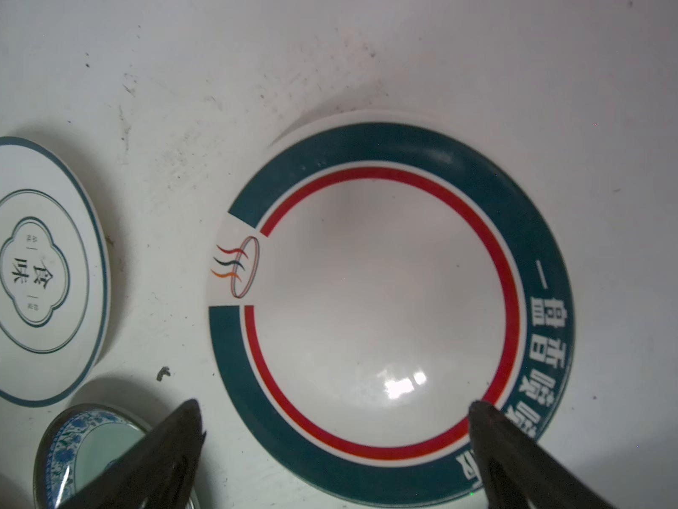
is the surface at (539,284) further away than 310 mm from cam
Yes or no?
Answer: no
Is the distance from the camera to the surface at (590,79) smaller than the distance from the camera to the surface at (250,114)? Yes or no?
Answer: yes
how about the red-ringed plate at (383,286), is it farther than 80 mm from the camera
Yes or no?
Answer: yes
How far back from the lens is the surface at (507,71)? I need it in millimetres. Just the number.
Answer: 134
